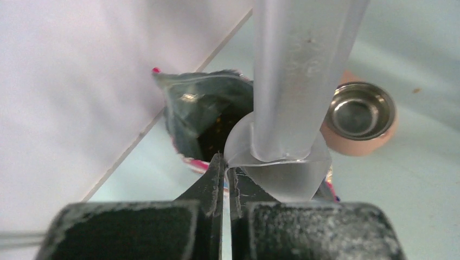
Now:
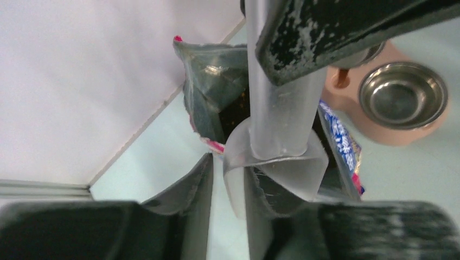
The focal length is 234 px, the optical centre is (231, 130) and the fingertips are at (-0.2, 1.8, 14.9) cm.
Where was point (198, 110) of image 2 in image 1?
[179, 134]
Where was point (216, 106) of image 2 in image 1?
[195, 132]
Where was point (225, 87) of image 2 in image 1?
[202, 113]
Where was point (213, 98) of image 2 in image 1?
[191, 124]
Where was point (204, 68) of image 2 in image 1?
[181, 96]
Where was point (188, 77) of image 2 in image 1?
[168, 103]
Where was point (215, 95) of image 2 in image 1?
[193, 120]
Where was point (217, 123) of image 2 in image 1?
[196, 148]
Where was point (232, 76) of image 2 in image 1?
[207, 102]
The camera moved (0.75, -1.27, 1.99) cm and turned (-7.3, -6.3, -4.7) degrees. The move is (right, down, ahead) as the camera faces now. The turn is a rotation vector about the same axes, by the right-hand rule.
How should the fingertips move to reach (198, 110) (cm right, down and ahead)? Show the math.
In image 1: (179, 134)
Lens distortion: small
Corrected for the turn = (179, 134) rotated by (7.3, 6.3, 4.7) degrees = (206, 101)
Disparity in y = 101 - 110 = -9 px, too small to triangulate
Depth by eye ≈ 29.5 cm
Right of the camera = (x - centre x) * depth / focal length = (198 - 231) * 29.5 / 234 = -4.2 cm
Down from the camera = (y - centre y) * depth / focal length = (110 - 130) * 29.5 / 234 = -2.5 cm
Offset = (right, down, depth) - fingertips = (-4.2, -2.5, 29.5) - (-0.2, 1.8, 14.9) = (-4.0, -4.3, 14.6) cm
Between the fingers? no
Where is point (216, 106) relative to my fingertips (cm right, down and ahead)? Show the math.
In image 1: (195, 132)
Lens distortion: small
Corrected for the turn = (195, 132) rotated by (7.3, 6.3, 4.7) degrees = (222, 100)
Disparity in x = 222 - 216 = 6 px, too small to triangulate
Depth by eye ≈ 36.5 cm
Right of the camera = (x - centre x) * depth / focal length = (216 - 231) * 36.5 / 234 = -2.3 cm
Down from the camera = (y - centre y) * depth / focal length = (106 - 130) * 36.5 / 234 = -3.7 cm
Offset = (right, down, depth) - fingertips = (-2.3, -3.7, 36.5) - (-0.2, 1.8, 14.9) = (-2.1, -5.5, 21.6) cm
Between the fingers? no
